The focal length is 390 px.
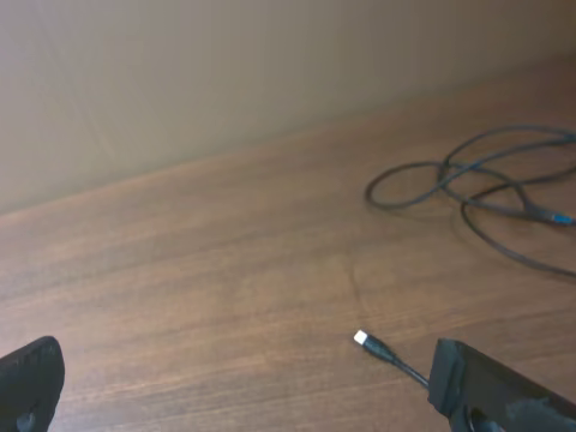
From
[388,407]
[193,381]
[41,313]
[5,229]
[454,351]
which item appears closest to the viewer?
[454,351]

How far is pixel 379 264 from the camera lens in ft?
1.09

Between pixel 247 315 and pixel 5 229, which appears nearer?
pixel 247 315

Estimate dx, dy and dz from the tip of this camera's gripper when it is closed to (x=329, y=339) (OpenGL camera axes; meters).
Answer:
(0.038, -0.053, -0.186)

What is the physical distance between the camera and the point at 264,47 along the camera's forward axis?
0.54m

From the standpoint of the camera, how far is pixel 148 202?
1.697 feet

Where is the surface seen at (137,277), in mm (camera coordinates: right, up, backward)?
(-154, -63, -386)

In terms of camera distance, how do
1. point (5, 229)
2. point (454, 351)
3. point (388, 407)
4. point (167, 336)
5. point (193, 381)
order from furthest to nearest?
1. point (5, 229)
2. point (167, 336)
3. point (193, 381)
4. point (388, 407)
5. point (454, 351)

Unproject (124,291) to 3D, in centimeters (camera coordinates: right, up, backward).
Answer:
(-16.3, -7.4, -37.3)

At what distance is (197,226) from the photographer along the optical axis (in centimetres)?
44.1

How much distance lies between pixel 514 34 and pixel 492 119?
17.6cm

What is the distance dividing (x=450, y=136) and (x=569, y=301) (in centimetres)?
26.2

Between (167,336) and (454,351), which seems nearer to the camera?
(454,351)

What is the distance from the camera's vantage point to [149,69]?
20.82 inches

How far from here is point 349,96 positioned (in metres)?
0.59

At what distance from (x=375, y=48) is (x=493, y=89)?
17.3 centimetres

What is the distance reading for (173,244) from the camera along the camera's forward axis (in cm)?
42.1

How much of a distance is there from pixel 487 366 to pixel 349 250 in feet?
0.90

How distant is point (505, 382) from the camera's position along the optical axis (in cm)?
7.4

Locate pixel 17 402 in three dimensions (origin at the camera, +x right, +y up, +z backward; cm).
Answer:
(-5.3, -3.7, -7.1)

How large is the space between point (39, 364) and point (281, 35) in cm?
53.4

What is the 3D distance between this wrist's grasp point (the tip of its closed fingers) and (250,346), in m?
0.20

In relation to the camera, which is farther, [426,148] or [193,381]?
[426,148]

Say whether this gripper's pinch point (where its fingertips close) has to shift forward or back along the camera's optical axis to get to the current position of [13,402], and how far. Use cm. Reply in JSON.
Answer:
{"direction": "back", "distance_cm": 2.4}

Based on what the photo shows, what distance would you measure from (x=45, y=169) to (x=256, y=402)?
529 mm

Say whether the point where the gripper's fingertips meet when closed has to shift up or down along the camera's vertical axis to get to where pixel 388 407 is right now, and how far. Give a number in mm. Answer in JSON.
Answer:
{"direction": "down", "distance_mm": 78}

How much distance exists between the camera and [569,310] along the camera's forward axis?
26.4 cm
